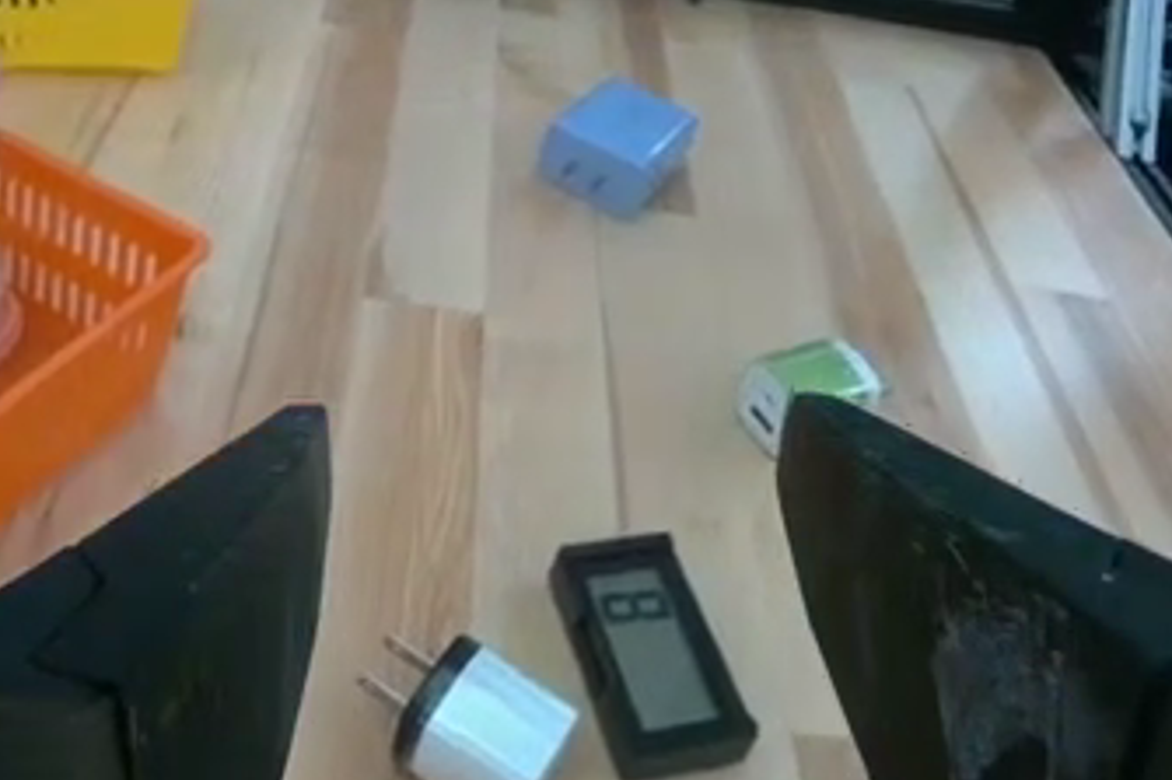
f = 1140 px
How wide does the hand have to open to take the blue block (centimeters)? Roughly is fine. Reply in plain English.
5 cm
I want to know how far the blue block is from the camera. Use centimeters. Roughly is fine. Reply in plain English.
Its depth is about 46 cm.
